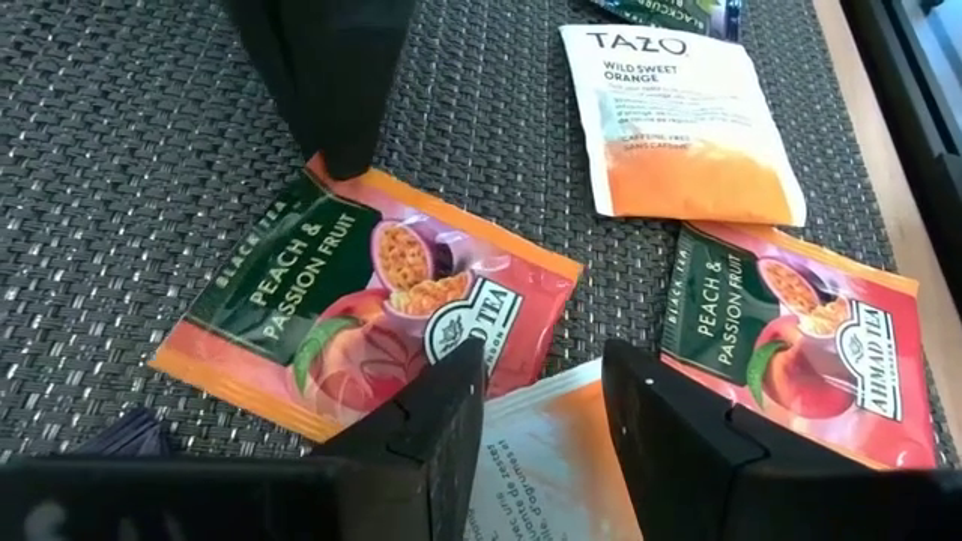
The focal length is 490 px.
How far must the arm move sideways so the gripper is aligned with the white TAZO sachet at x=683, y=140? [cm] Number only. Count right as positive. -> 4.8
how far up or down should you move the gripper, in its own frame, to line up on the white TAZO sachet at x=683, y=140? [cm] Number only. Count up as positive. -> 4.4
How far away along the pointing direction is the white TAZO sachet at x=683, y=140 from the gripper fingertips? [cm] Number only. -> 5.1
